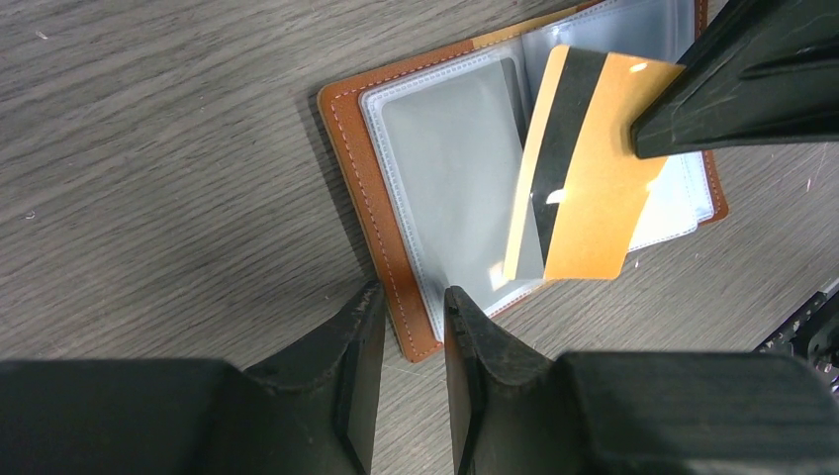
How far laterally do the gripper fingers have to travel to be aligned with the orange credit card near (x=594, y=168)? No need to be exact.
Right 7 cm
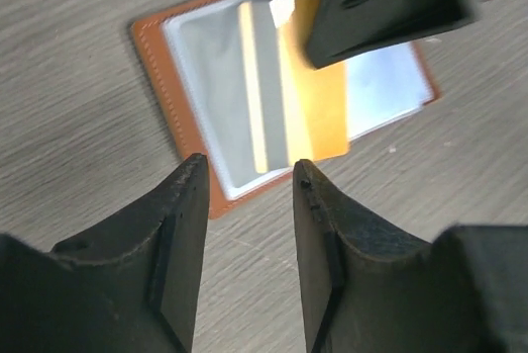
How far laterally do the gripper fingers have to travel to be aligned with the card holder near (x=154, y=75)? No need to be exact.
Left 4 cm
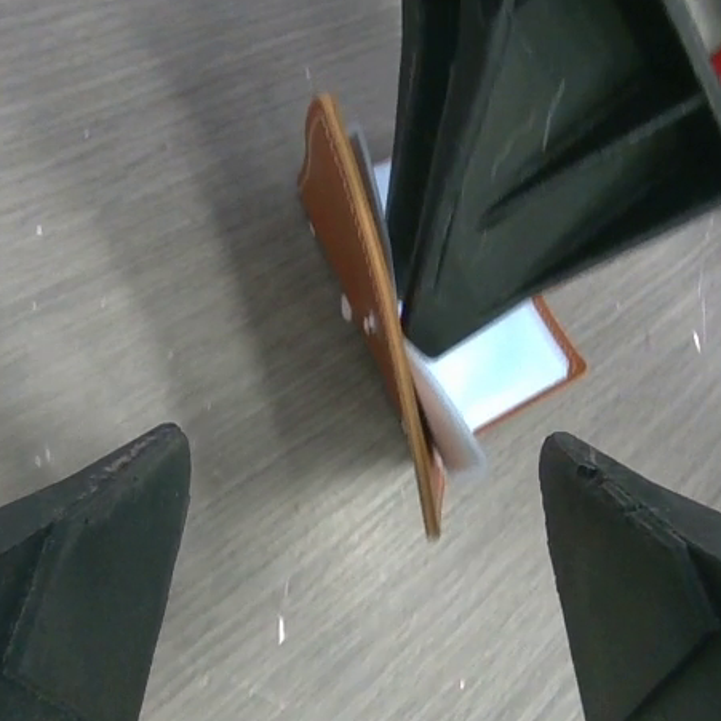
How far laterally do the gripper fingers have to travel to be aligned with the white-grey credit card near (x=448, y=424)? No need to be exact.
Right 2 cm
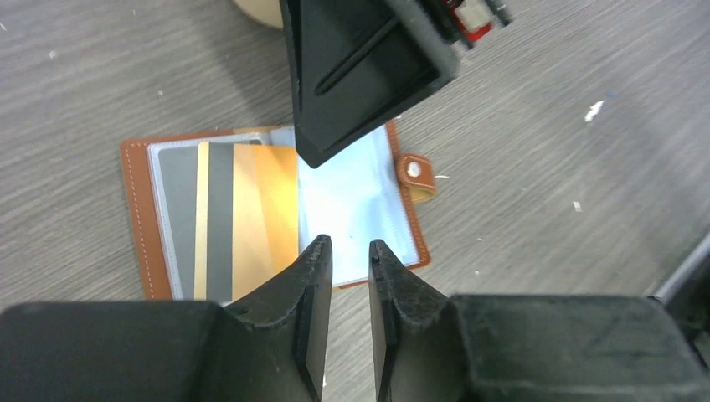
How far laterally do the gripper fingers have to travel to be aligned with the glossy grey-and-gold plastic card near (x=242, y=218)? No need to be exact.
Left 6 cm
